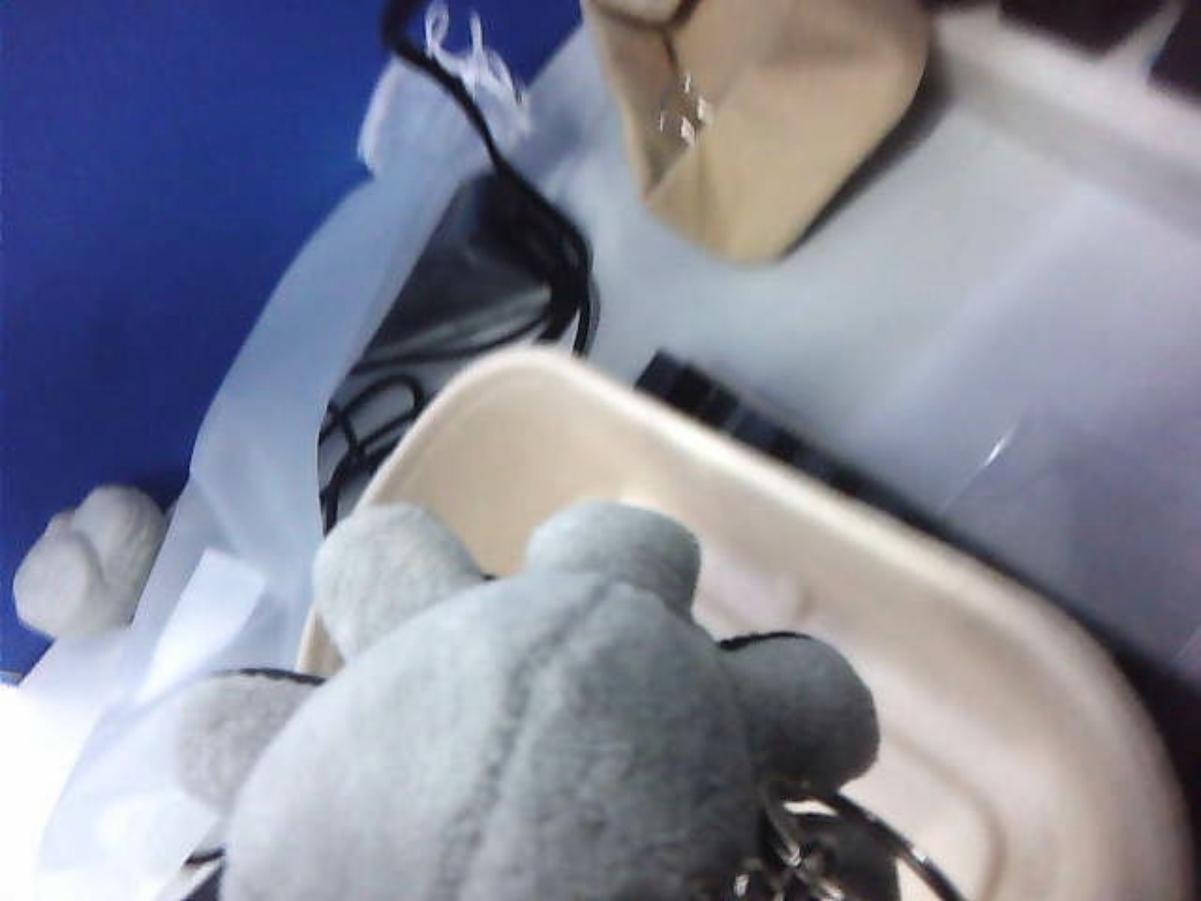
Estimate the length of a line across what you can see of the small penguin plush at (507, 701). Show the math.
Physical size ≈ 8.5 cm
Edges: (186, 701), (871, 701)
Apparent size = 871 - 186 = 685 px
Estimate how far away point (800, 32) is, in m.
0.239
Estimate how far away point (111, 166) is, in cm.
34.0
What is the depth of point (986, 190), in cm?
26.0
